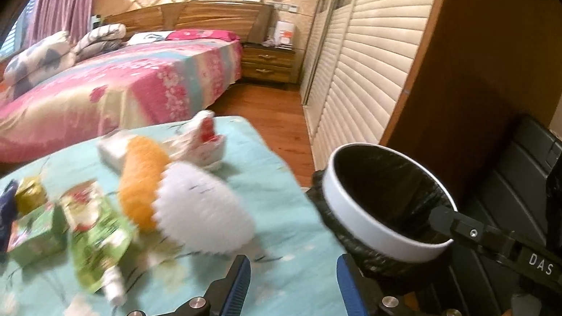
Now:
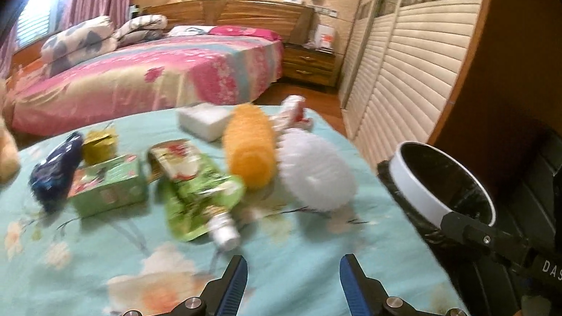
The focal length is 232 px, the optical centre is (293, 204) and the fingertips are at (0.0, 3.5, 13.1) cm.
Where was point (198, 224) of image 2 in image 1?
[98, 276]
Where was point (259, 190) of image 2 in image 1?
[154, 232]
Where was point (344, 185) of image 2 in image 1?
[234, 222]
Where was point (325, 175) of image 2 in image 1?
[206, 215]
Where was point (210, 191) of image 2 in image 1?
[102, 243]
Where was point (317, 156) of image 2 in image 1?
[190, 197]
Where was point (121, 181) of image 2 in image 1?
[40, 233]
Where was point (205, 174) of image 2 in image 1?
[102, 222]
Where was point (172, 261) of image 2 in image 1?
[83, 313]
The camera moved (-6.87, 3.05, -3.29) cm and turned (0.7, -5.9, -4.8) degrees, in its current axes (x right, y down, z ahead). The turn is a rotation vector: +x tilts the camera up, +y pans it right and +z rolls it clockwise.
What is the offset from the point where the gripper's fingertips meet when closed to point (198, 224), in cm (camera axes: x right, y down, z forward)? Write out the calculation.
In image 1: (98, 276)
Lens distortion: too large to triangulate
Depth ≈ 17.3 cm
Right of the camera ≈ -7.6 cm
Down from the camera ≈ 1.5 cm
From the fingertips = (right, down, depth) − fingertips = (-7.6, 1.5, 17.3) − (0.0, 3.5, 13.1) = (-7.6, -2.0, 4.2) cm
Is that point where the fingertips would close? no
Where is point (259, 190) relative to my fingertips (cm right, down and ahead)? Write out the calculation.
In image 1: (154, 232)
Lens distortion: too large to triangulate
Depth ≈ 23.0 cm
Right of the camera = (x − centre x) × depth / focal length = (259 − 293) × 23.0 / 232 = -3.4 cm
Down from the camera = (y − centre y) × depth / focal length = (190 − 204) × 23.0 / 232 = -1.4 cm
From the fingertips = (right, down, depth) − fingertips = (-3.4, -1.4, 23.0) − (0.0, 3.5, 13.1) = (-3.4, -4.9, 9.9) cm
Is that point where the fingertips would close? no
